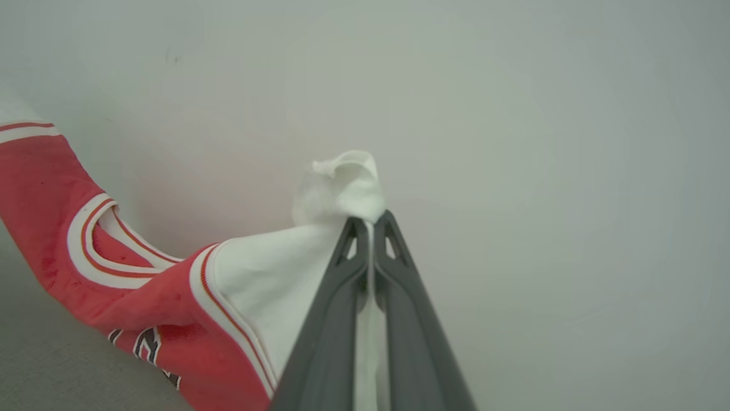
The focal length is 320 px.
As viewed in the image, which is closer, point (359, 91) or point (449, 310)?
point (359, 91)

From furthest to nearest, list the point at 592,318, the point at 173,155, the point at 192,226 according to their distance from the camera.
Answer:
the point at 192,226, the point at 173,155, the point at 592,318

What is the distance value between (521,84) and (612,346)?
257 millimetres

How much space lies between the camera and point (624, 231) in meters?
0.239

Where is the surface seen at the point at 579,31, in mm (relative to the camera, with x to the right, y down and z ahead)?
(141, -115, 197)

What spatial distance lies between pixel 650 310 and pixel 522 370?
0.428 feet

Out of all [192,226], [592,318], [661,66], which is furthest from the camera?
[192,226]

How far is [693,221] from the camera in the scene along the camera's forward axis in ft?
0.731

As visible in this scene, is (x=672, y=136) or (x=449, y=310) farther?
(x=449, y=310)

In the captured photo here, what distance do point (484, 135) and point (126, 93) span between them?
1.144ft

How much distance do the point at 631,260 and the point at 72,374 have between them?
49.9 cm

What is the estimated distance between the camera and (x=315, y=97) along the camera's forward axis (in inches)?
10.25

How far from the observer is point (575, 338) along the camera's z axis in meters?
0.288

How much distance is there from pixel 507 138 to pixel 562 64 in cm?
5.9

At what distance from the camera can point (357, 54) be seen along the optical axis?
0.239m

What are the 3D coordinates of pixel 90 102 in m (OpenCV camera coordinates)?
(-0.299, -0.112, 0.328)

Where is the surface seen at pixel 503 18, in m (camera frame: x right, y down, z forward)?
(0.094, -0.127, 0.205)

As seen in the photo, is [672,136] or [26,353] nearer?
[672,136]

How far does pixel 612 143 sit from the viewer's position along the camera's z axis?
21.7 centimetres

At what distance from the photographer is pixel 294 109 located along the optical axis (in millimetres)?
269

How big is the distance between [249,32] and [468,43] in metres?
0.175

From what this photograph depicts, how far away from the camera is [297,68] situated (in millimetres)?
255

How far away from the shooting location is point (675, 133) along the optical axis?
20.4 cm
